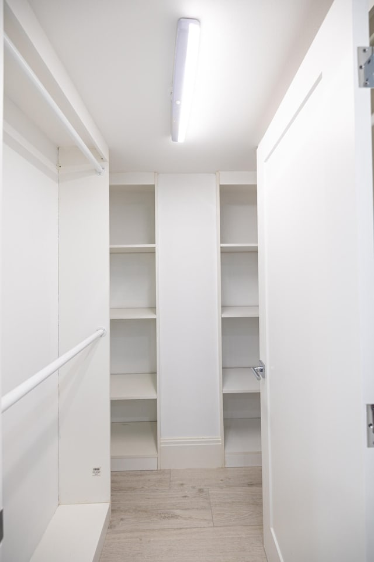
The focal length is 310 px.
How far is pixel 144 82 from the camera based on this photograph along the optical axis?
4.29 feet

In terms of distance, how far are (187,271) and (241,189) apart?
880 millimetres

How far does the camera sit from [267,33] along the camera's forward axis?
106 centimetres

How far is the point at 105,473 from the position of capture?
1.84 meters

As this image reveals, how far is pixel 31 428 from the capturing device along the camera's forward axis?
146 centimetres

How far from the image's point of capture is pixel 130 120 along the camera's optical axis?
1634 mm

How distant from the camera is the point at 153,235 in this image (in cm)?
280

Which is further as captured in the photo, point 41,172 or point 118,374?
point 118,374

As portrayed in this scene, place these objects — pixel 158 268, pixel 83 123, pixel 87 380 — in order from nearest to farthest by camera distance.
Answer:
pixel 83 123, pixel 87 380, pixel 158 268

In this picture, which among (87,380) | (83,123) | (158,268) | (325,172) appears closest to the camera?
(325,172)

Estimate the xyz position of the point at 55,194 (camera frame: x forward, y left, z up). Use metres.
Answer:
(1.80, 0.77, 0.51)

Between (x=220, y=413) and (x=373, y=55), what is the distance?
7.68 feet

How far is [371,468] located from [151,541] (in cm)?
155

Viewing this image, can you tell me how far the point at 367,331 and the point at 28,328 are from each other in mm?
1390

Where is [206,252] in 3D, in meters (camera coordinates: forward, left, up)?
(2.49, -0.16, 0.23)

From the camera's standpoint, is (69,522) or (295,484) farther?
(69,522)

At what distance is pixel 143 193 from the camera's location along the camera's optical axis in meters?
2.78

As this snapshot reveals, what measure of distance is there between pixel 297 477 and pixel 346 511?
14.9 inches

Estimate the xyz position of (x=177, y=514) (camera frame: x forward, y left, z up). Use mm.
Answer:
(1895, 56, -1439)

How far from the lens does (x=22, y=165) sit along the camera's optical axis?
142 cm

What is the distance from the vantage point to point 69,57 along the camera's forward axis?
1175 millimetres

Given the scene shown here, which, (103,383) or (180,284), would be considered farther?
(180,284)

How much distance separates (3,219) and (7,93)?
557 mm
